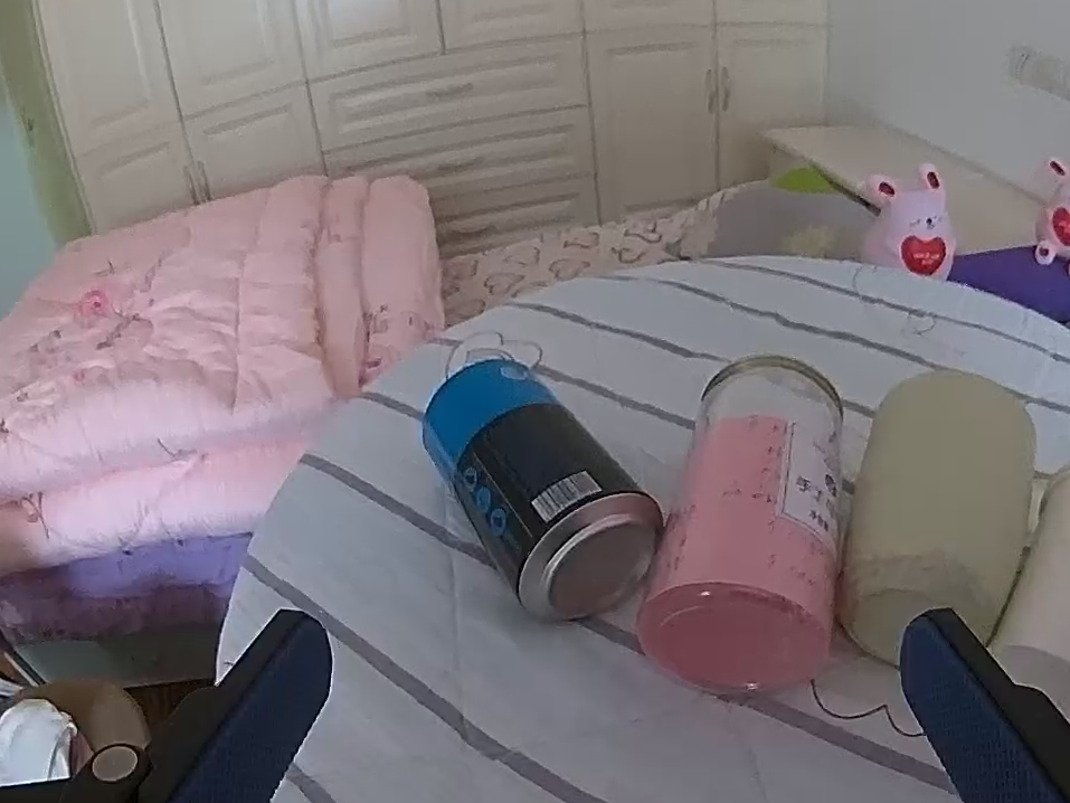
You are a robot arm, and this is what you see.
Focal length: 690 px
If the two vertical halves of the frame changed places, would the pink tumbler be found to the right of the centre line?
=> no
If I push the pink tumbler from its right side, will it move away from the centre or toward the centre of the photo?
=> toward the centre
